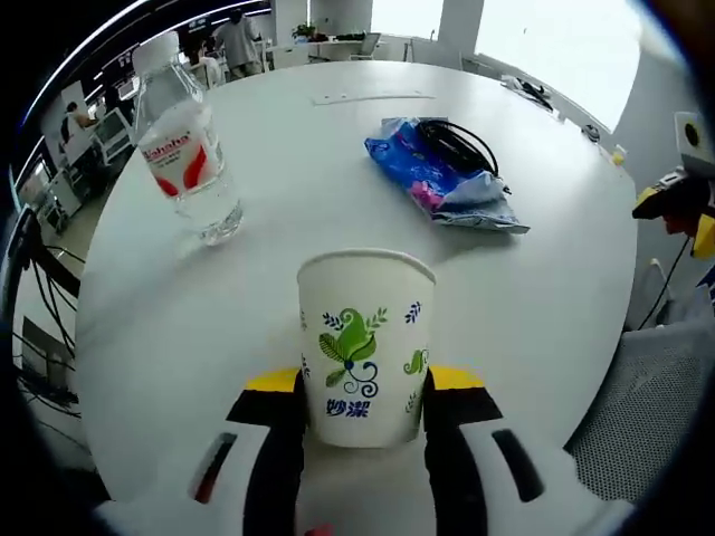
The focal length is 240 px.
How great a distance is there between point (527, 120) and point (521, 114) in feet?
0.145

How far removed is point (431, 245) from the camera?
0.188 meters

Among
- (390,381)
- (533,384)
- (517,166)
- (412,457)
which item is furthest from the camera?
(517,166)

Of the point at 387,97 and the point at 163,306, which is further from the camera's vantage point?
the point at 387,97

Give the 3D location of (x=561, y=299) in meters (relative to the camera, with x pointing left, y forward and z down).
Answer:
(-0.189, 0.166, 0.032)

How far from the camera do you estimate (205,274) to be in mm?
161

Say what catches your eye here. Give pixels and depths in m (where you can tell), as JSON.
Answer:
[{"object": "paper cup", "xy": [365, 345], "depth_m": 0.083}, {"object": "coiled black cable", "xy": [459, 145]}, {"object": "round white table", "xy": [536, 324], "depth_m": 0.153}, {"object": "clear water bottle", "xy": [184, 145]}, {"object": "blue plastic packet", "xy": [447, 179], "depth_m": 0.206}]

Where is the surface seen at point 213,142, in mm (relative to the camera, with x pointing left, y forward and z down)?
(100, 117, -82)

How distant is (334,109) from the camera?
0.340 meters

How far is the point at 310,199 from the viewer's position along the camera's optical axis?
0.210 meters

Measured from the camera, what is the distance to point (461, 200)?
18.6 centimetres

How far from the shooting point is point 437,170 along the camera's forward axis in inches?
8.39

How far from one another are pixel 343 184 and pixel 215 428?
0.767ft

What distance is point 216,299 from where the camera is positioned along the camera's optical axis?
15.0cm

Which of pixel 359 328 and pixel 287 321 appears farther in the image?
pixel 287 321

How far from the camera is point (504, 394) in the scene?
124 mm

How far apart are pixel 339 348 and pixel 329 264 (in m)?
0.035

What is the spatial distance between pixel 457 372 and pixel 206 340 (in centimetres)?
15.9
